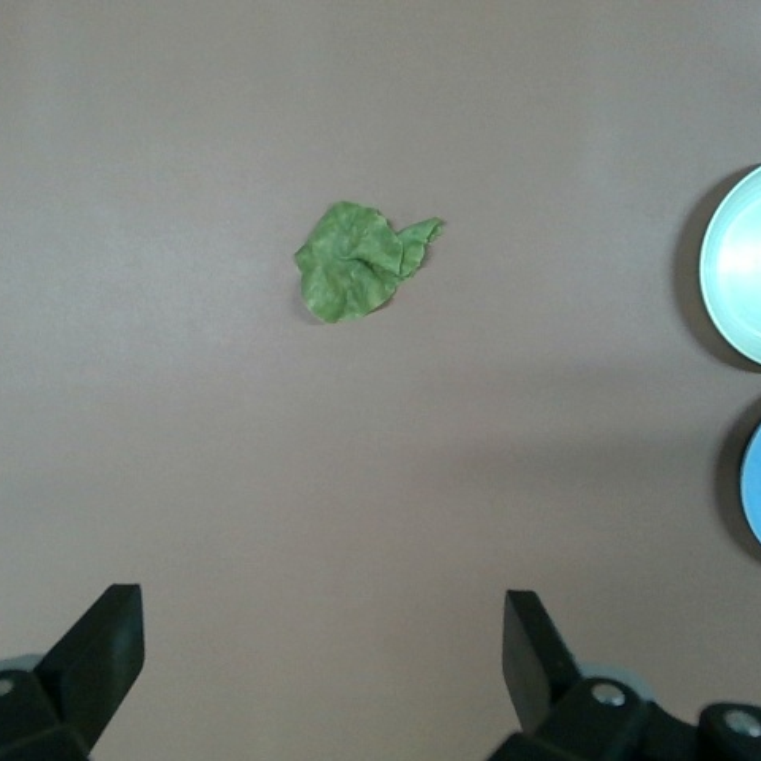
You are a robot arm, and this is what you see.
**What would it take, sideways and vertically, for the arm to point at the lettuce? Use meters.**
Right 0.009 meters, up 0.142 meters

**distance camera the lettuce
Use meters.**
Approximately 0.568 meters

